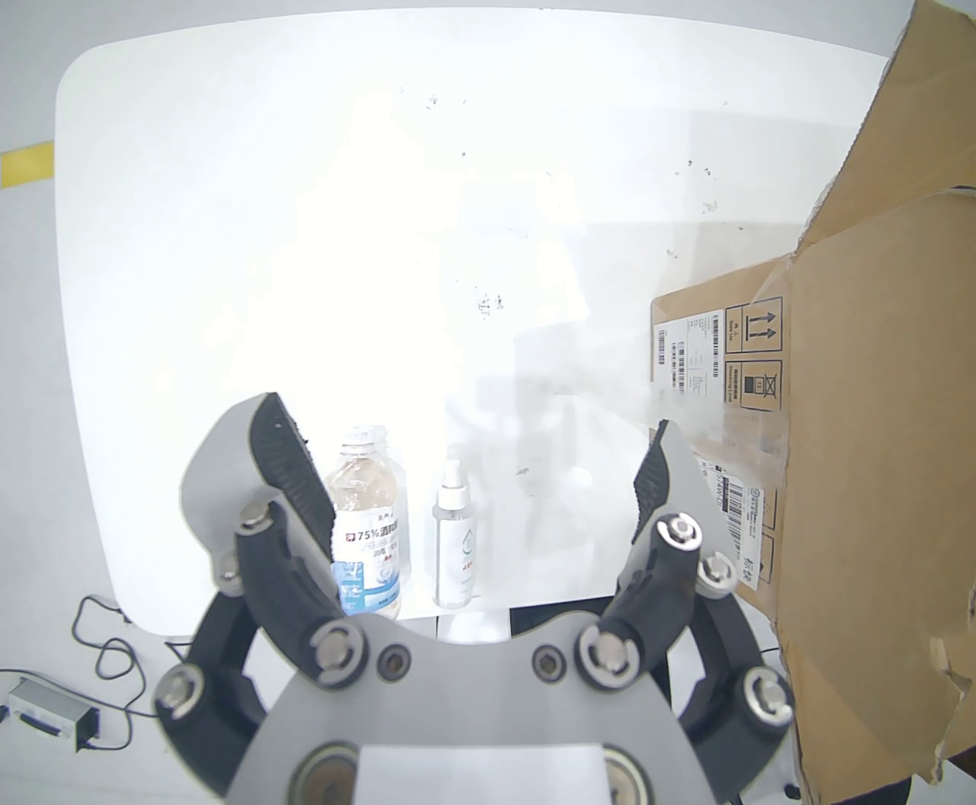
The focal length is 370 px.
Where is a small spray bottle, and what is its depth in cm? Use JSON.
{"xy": [453, 544], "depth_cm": 33.3}
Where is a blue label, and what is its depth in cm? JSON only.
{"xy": [364, 525], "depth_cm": 30.1}
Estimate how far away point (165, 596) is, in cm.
35.4
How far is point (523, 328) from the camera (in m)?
0.353
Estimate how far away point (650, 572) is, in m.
0.077
